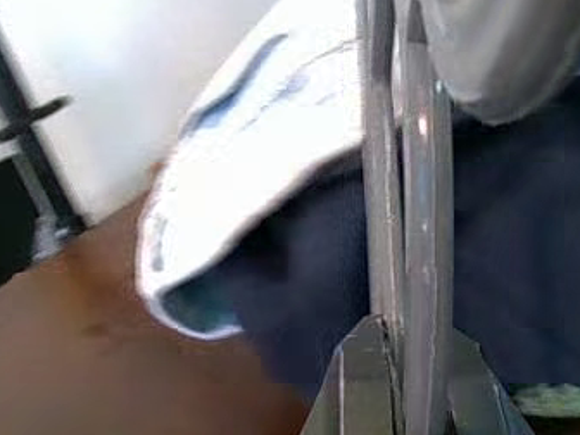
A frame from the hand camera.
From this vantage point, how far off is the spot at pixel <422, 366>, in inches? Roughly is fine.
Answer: 3 inches.
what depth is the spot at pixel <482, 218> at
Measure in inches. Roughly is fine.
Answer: 9 inches from the camera.
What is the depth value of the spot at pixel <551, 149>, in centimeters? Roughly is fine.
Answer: Depth: 22 centimeters.
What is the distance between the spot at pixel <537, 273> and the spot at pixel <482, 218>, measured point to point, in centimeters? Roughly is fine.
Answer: ~3 centimeters
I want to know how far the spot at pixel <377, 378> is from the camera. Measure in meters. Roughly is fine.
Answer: It's about 0.08 meters away.
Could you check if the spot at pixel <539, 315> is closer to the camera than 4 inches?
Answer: no
